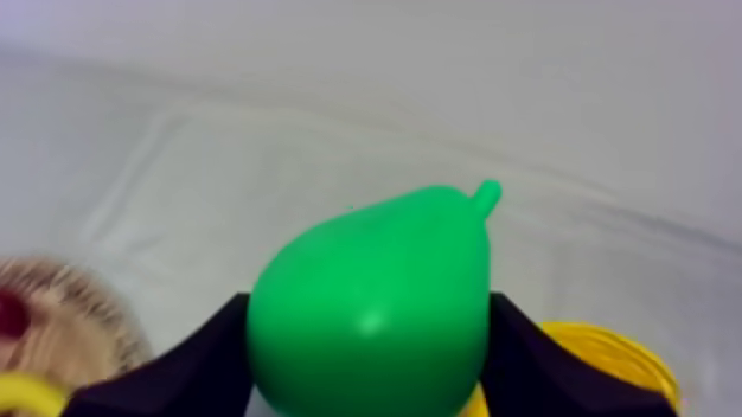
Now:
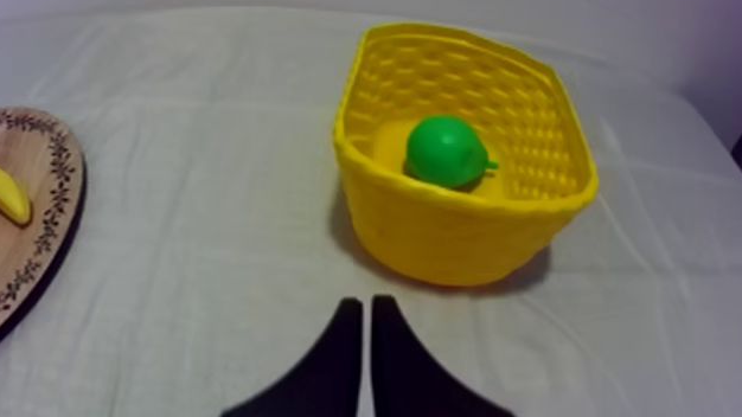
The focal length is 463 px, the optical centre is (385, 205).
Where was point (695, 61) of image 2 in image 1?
out of view
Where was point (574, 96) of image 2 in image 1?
[696, 311]
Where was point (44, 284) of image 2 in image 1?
out of view
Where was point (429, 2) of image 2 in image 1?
[583, 161]
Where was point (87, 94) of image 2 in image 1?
[157, 260]
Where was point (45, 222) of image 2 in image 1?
out of view
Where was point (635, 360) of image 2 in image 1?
out of view
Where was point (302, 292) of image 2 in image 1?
out of view
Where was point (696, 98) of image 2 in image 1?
out of view
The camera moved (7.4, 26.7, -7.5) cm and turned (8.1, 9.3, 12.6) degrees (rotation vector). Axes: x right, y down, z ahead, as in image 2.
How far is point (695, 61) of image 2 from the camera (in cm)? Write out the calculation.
In image 1: out of view, so can't triangulate
Depth by eye: about 67.7 cm
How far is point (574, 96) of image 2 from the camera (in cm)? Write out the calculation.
In image 1: (696, 311)
Lens distortion: too large to triangulate
Depth by eye: about 57.4 cm
